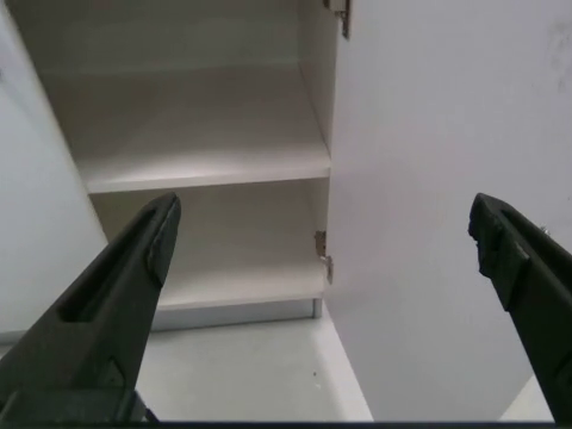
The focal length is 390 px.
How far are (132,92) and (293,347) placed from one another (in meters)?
0.620

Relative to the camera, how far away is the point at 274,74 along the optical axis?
86.1 centimetres

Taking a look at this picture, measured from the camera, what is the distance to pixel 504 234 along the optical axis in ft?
0.337

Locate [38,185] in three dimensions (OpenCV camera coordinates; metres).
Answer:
(-0.346, -0.041, 0.554)

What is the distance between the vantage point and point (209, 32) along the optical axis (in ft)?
2.870

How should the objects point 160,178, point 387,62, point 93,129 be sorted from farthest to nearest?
point 93,129
point 160,178
point 387,62

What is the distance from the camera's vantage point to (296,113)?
2.373 ft

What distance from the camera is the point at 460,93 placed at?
0.885 ft

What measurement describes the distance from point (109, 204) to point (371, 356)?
534 millimetres

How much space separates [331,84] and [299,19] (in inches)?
15.85

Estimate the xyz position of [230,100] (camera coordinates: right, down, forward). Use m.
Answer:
(-0.110, -0.226, 0.776)

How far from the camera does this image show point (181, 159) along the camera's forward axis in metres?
0.616

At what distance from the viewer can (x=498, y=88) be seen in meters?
0.234

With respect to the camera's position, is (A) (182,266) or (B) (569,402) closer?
(B) (569,402)

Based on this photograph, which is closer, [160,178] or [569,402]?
[569,402]

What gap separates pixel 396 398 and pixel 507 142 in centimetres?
36.2

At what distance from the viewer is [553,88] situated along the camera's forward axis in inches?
7.71

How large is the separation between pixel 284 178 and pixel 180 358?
0.443 m

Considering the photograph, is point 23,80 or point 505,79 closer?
point 505,79

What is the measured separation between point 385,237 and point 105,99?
0.652 metres

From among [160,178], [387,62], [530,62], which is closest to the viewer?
[530,62]

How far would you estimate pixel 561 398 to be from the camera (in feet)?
0.256

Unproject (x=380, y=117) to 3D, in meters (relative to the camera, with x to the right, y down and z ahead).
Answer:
(0.099, -0.101, 0.400)
